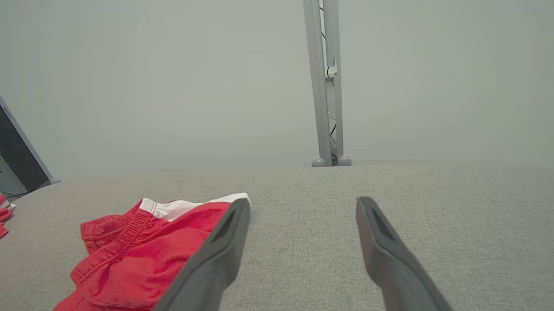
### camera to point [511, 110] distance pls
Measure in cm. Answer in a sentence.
The estimated depth of point [511, 110] from the camera is 60.6 cm.

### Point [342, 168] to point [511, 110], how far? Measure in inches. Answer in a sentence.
The real-world distance between point [342, 168] and point [511, 110] is approximately 19.8 in.

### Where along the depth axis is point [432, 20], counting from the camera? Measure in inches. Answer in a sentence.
The depth of point [432, 20] is 22.6 in.

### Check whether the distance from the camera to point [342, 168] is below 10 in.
no

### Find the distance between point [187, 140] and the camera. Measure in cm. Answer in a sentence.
From the viewpoint of this photo, point [187, 140] is 83.5 cm away.

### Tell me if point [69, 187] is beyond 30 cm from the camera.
yes

